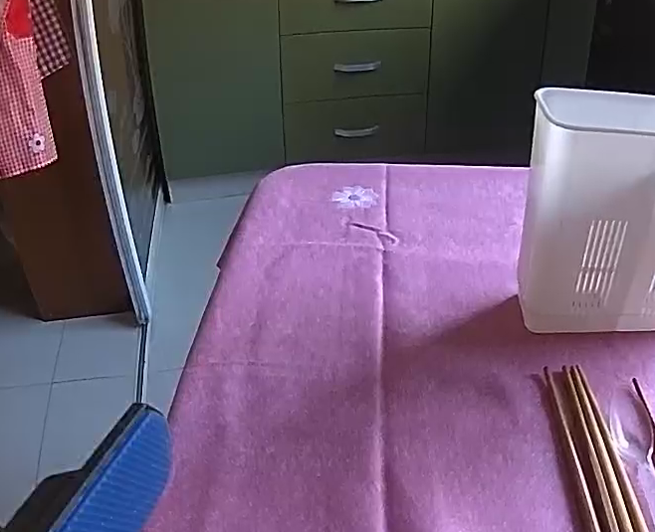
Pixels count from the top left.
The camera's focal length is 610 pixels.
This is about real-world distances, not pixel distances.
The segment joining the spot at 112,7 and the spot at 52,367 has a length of 0.90 m.
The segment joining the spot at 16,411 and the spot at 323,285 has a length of 1.18 m.
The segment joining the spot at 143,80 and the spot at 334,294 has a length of 1.60 m.
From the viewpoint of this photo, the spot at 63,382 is 1.38 m away.
